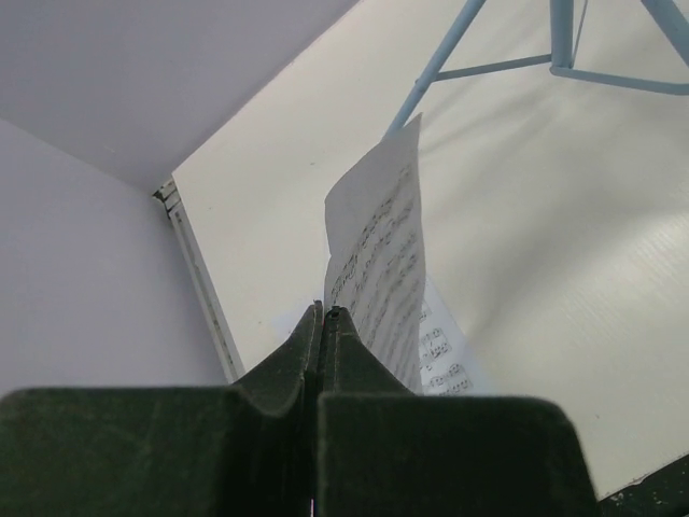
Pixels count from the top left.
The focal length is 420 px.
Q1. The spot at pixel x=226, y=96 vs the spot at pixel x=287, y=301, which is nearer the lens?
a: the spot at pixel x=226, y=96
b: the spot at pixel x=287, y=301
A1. b

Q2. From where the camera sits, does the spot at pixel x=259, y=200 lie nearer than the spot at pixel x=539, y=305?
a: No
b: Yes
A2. a

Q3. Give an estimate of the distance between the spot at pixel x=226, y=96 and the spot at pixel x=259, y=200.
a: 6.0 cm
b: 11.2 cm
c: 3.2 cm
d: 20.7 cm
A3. d

